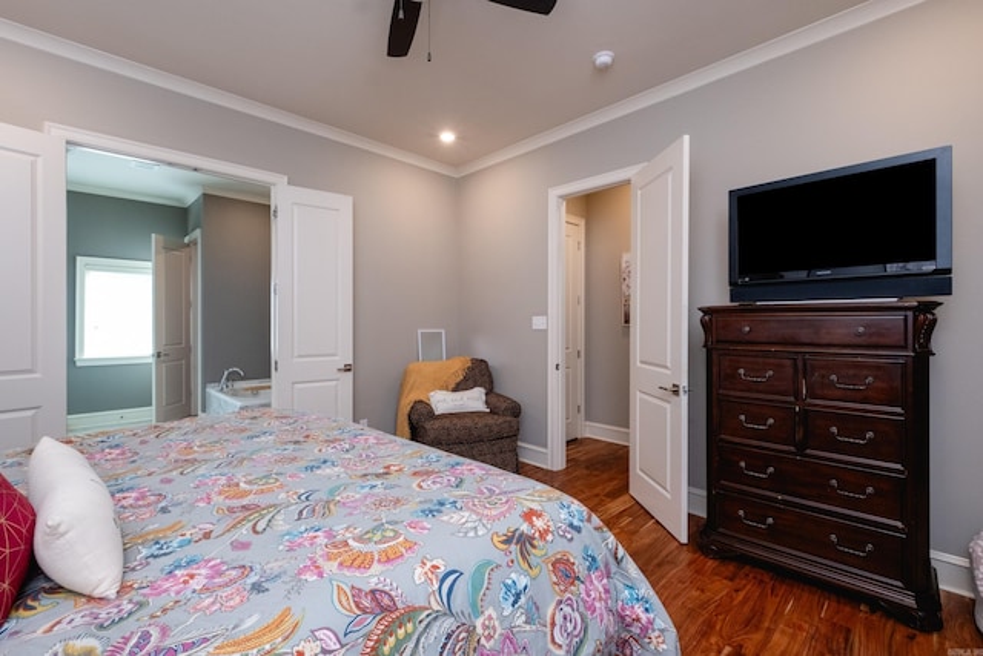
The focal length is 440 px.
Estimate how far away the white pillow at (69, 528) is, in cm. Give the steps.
Edges: (65, 443), (81, 594)
Real span: about 27.4 cm
Span in pixels = sqrt((81 - 65)^2 + (594 - 443)^2) = 152 px
Distance = focal length * real span / span in pixels = 440 * 27.4 / 152 = 79.3 cm
